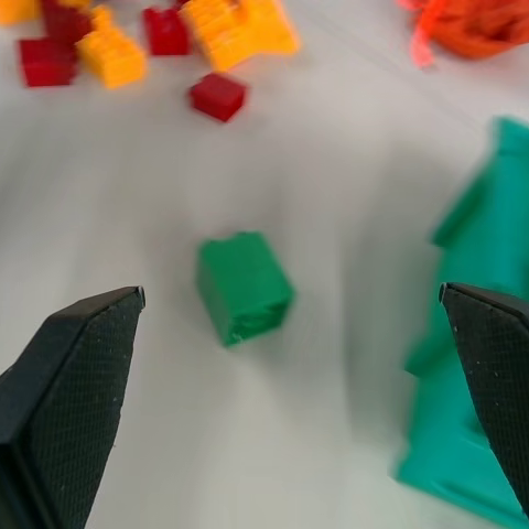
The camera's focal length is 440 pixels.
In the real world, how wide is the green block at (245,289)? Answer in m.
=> 0.041 meters
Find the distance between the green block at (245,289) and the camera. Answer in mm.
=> 192 millimeters
